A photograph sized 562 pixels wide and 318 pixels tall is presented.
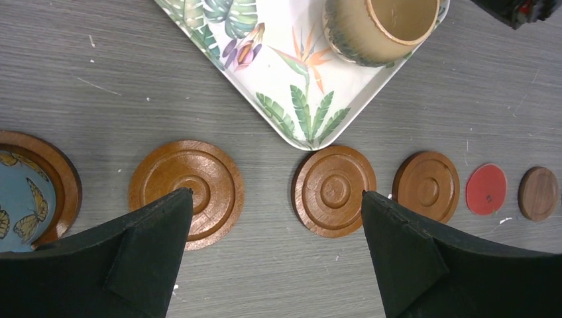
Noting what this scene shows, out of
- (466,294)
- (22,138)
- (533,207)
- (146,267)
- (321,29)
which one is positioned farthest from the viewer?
(533,207)

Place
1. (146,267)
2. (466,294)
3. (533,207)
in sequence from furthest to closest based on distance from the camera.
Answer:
(533,207) → (146,267) → (466,294)

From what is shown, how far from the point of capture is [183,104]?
284mm

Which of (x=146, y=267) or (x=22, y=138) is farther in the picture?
(x=22, y=138)

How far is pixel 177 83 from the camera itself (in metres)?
0.28

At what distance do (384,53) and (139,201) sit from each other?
0.27 metres

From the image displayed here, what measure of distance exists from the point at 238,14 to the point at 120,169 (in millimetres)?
192

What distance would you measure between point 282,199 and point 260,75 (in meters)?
0.14

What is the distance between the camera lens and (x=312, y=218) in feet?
1.08

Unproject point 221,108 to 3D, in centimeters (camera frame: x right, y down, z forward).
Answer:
(-6.1, -5.4, 29.7)

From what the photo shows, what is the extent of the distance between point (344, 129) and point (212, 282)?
0.752ft

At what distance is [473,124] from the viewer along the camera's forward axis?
1.372 ft

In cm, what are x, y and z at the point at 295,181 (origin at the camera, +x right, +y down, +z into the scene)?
(1.6, 2.3, 32.0)

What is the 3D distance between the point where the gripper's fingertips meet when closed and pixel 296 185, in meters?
0.17

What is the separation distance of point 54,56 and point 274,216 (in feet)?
0.84

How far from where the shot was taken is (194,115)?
28.8 cm

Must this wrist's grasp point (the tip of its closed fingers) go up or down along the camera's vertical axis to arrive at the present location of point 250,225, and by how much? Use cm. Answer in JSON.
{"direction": "down", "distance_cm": 5.3}

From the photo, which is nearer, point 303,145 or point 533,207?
point 303,145

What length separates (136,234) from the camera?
0.09 metres

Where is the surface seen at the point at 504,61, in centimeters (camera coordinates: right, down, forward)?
(34.1, -15.2, 43.3)

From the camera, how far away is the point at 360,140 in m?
0.35

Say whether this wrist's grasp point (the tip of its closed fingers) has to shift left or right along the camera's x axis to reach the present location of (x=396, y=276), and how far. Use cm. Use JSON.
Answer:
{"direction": "right", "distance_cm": 4.5}

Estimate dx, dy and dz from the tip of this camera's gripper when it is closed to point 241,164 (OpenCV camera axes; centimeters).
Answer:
(-4.0, -1.4, 15.7)

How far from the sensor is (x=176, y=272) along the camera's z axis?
0.13 m

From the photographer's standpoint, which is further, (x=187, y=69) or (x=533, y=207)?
(x=533, y=207)

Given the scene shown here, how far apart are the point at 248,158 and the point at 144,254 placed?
0.21 m

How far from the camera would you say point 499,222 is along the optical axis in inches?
17.68
